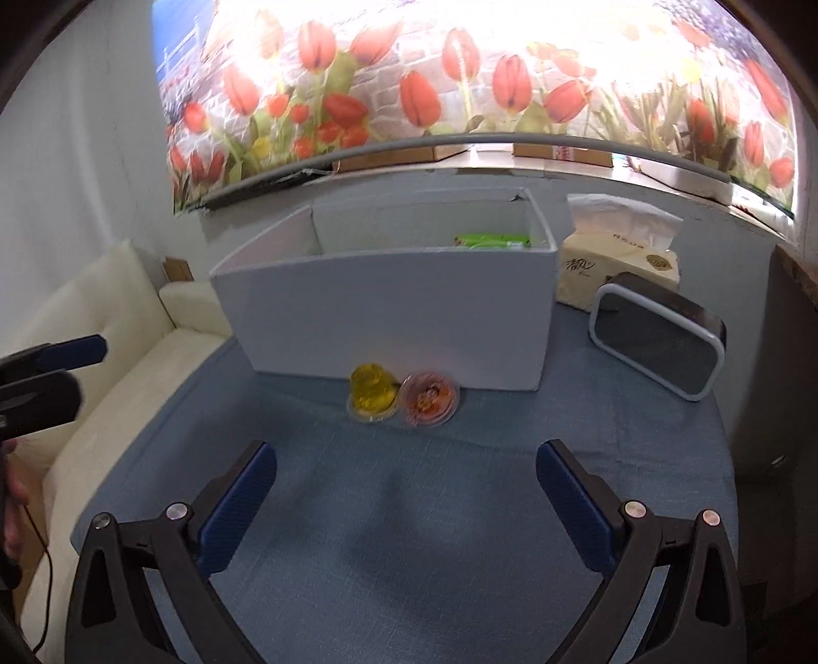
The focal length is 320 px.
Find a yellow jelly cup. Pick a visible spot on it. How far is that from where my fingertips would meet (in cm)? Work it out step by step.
Where the fingertips would meet: at (405, 438), depth ≈ 12.9 cm
Yellow jelly cup: at (372, 393), depth ≈ 24.1 cm
Forward = object depth − fingertip depth = 24.1 − 12.9 = 11.2 cm
Right of the fingertips ≈ -2.4 cm
Down from the fingertips ≈ -0.5 cm
Total distance = √(forward² + right² + down²) = √(11.2² + (-2.4)² + (-0.5)²) = 11.5 cm
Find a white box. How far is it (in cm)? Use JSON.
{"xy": [399, 317], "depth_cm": 22.2}
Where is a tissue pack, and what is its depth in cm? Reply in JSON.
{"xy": [619, 266], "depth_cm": 24.8}
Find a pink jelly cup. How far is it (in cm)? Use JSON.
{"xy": [428, 399], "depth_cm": 22.2}
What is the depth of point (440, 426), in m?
0.230
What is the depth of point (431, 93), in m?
0.355
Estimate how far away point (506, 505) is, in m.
0.173
